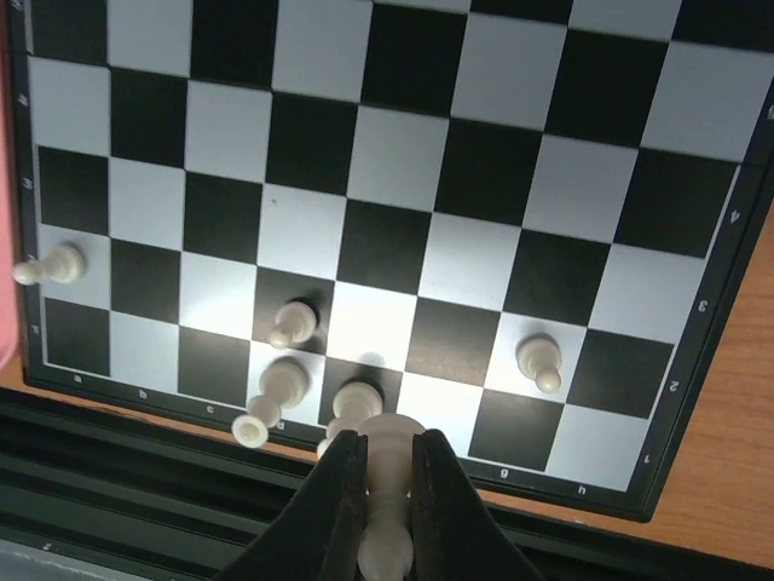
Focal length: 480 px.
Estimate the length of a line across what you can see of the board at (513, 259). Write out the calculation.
True size ≈ 24.8 cm
Opposite edges: (87, 259), (746, 259)
Size in the image = 746 - 87 = 659 px
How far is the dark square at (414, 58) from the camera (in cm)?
15.8
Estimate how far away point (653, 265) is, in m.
0.164
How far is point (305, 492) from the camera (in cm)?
6.7
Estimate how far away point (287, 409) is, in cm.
19.8
